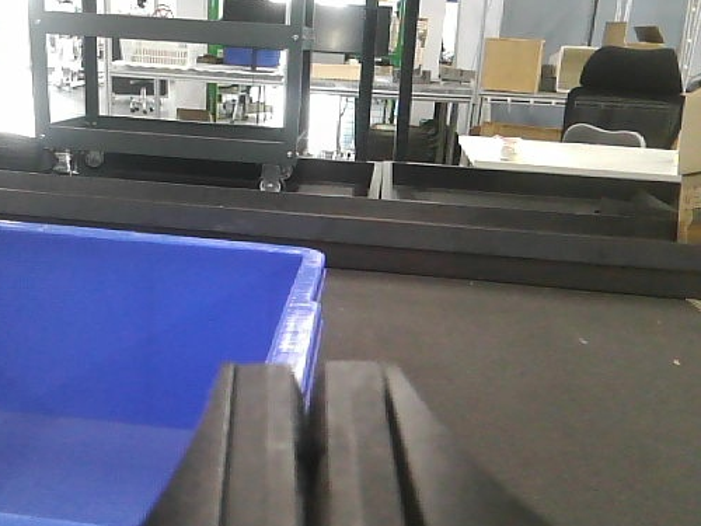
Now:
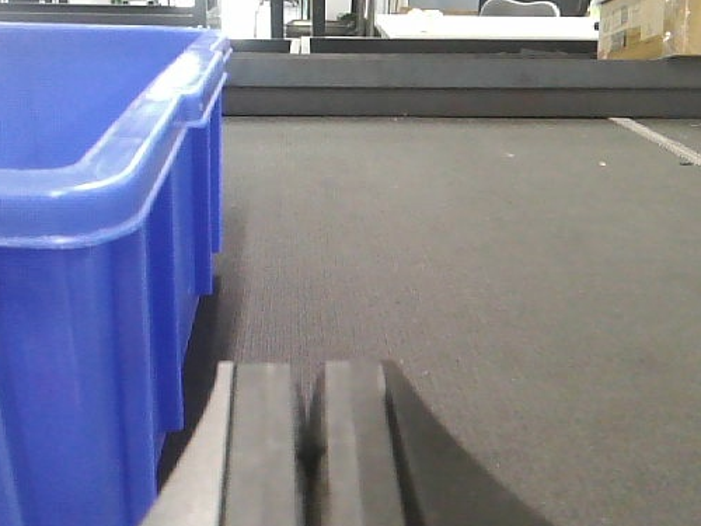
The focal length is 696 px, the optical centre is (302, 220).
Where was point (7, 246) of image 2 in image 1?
out of view
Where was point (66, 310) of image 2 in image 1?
out of view
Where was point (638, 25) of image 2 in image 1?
out of view
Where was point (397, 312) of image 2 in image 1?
out of view
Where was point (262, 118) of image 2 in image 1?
[344, 270]
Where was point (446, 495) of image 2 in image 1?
on the gripper
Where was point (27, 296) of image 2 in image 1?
out of view
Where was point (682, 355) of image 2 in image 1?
out of view
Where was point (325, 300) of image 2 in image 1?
hidden
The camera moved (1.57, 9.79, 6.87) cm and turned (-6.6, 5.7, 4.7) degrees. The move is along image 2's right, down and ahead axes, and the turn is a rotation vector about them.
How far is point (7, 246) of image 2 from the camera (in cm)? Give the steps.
In image 1: out of view, so can't triangulate
Depth by eye ≈ 16.9 cm
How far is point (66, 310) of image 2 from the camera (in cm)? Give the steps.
In image 1: out of view, so can't triangulate
Depth by eye ≈ 18.7 cm
